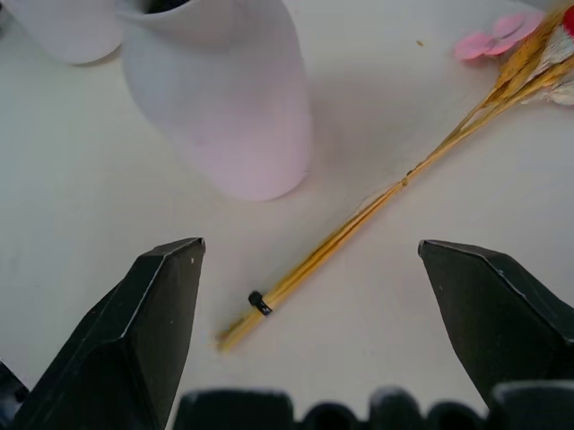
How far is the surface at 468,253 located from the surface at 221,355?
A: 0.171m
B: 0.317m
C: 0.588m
A
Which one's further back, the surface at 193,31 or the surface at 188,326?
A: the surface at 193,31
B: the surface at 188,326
A
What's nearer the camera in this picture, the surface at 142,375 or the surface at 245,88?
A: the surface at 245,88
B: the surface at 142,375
B
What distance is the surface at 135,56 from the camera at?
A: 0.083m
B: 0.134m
B
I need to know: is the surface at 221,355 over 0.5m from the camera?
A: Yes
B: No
B
